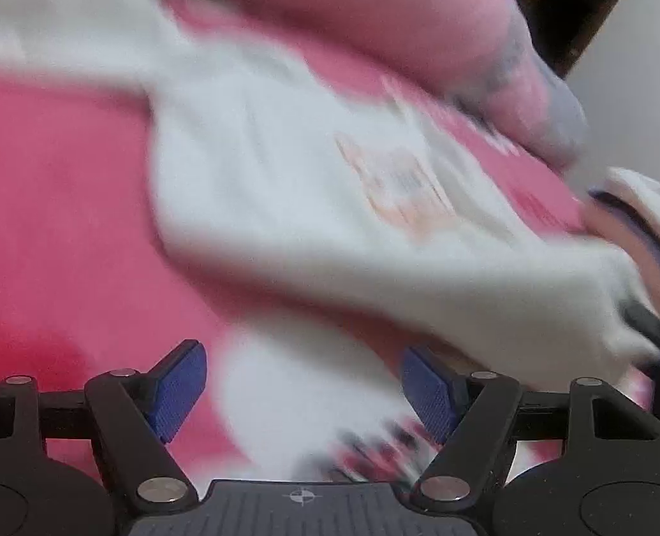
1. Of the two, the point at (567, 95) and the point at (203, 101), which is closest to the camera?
point at (203, 101)
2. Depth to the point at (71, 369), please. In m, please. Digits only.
0.149
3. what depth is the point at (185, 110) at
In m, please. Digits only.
0.336
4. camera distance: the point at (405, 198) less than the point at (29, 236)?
no
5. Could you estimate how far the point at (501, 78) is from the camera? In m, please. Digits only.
0.906
